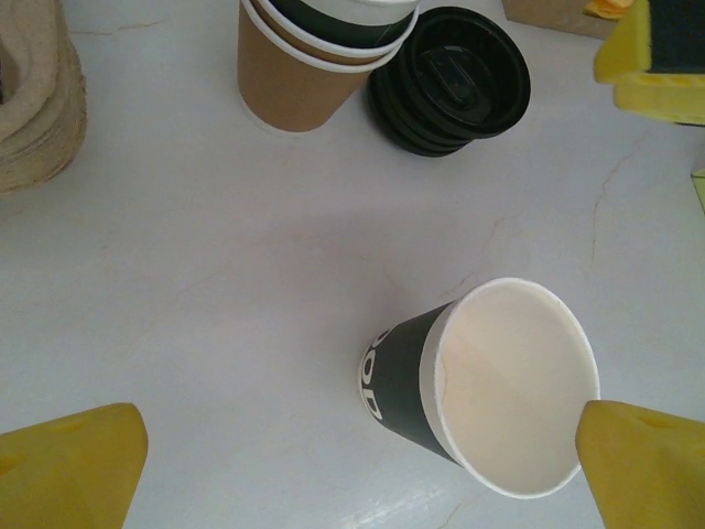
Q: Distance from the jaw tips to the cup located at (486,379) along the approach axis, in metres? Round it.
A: Estimated 0.13 metres.
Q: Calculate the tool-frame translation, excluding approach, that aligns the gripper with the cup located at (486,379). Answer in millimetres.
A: It's 77 millimetres to the right and 103 millimetres down in the gripper's frame.
